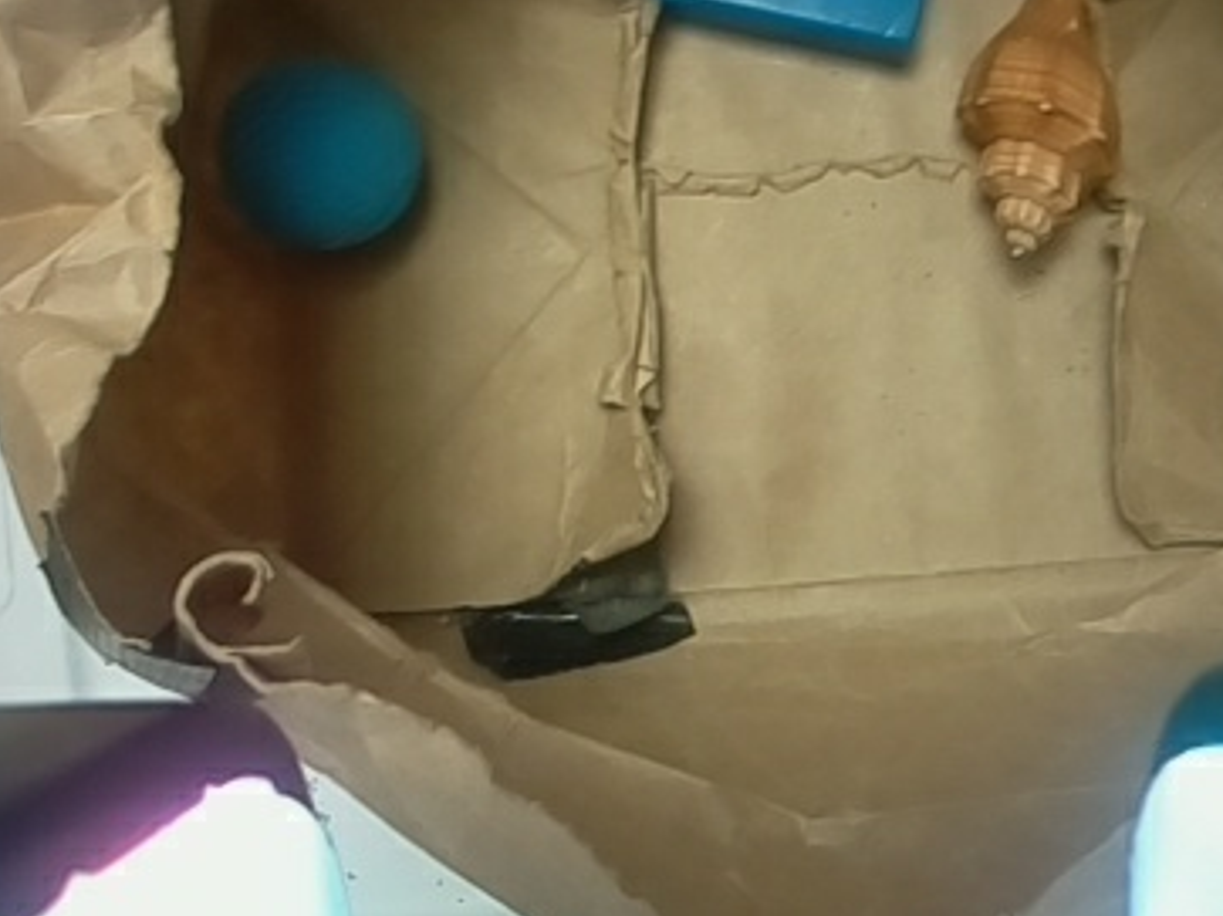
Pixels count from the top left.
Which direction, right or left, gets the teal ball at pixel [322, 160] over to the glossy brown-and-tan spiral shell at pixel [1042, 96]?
Right.
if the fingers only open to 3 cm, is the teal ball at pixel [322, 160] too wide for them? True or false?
True.
